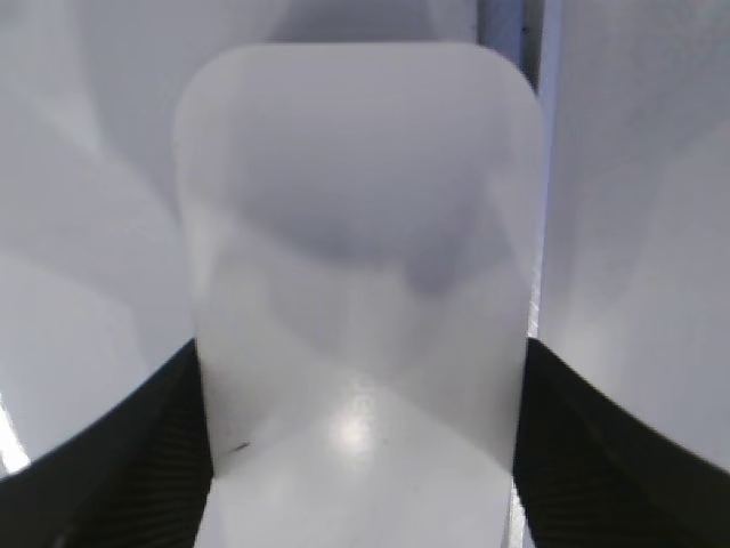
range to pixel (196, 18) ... 4.8 in
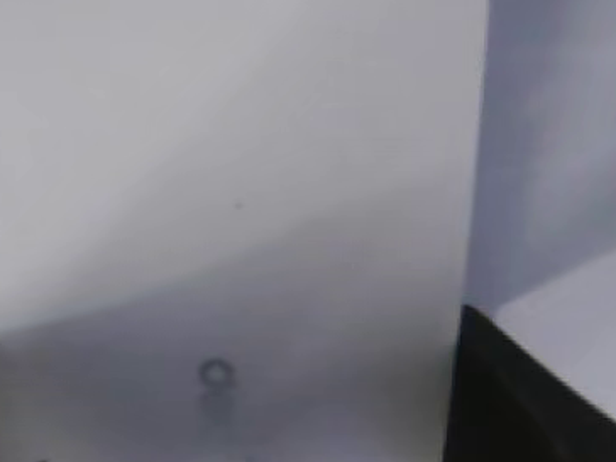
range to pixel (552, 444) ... 3.4 in
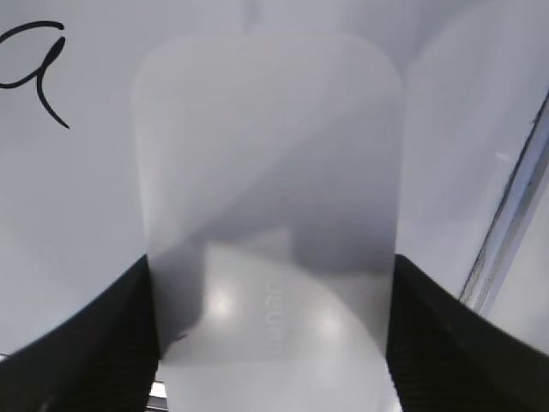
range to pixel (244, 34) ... 7.8 in
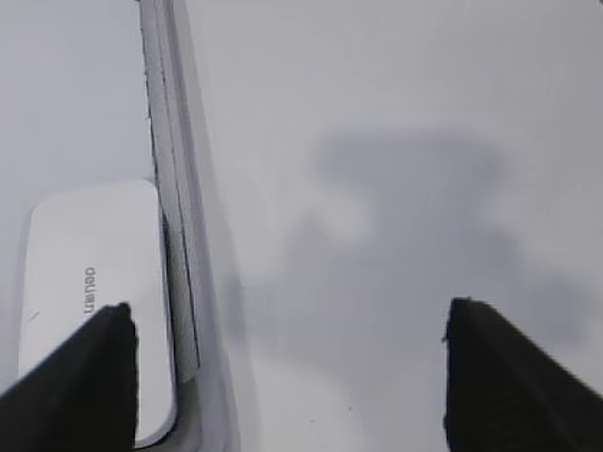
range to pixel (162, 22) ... 17.6 in
